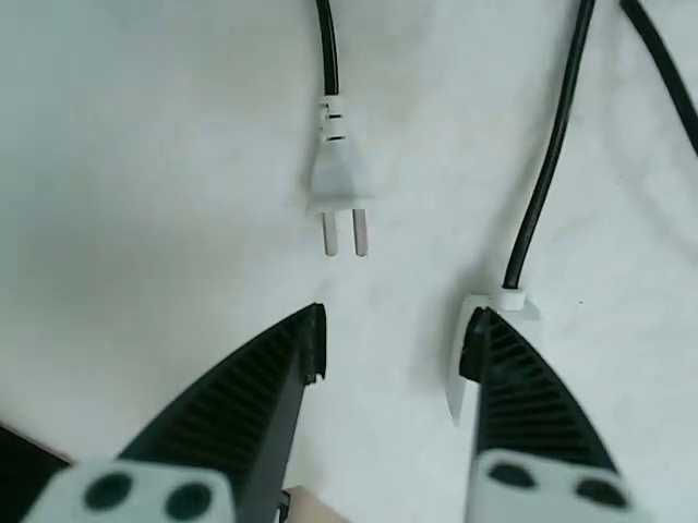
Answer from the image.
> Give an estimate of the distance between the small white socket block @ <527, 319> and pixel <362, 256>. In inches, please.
2.7 inches
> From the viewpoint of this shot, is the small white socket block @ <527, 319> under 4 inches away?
No
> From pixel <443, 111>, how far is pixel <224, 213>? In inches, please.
3.3 inches
